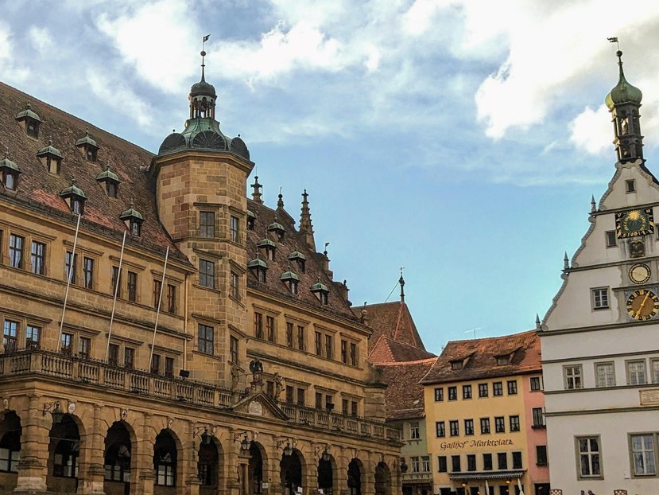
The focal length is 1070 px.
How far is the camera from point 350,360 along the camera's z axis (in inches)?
2761

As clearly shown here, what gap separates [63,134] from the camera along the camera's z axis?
54.8 metres

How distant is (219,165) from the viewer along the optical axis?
57135 mm

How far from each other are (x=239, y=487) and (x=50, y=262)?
1405 centimetres

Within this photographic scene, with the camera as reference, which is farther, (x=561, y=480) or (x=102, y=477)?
(x=561, y=480)

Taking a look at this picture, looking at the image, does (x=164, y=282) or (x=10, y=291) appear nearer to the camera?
(x=10, y=291)

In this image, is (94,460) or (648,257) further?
(648,257)

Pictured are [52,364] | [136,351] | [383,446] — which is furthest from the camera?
[383,446]

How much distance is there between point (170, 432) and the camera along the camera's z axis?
4830 centimetres

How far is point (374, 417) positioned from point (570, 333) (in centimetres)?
1741

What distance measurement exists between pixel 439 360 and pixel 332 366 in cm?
1360

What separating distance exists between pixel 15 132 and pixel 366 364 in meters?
30.9

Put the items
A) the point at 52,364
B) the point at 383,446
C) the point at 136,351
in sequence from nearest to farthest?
the point at 52,364 → the point at 136,351 → the point at 383,446

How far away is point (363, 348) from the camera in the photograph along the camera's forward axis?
72.0 metres

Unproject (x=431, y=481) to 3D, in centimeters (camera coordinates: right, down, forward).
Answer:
(751, 1722, 7948)

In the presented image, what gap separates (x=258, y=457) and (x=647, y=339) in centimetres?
2106

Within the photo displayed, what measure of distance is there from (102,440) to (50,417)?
2.74 metres

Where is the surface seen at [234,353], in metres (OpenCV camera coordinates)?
(-5.01, 5.57, 56.47)

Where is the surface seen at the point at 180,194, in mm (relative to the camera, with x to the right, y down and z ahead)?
(-7885, -2804, 56953)

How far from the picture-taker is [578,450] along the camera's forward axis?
186 ft

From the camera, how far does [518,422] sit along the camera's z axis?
240ft

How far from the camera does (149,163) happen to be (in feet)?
201

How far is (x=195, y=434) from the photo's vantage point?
160ft
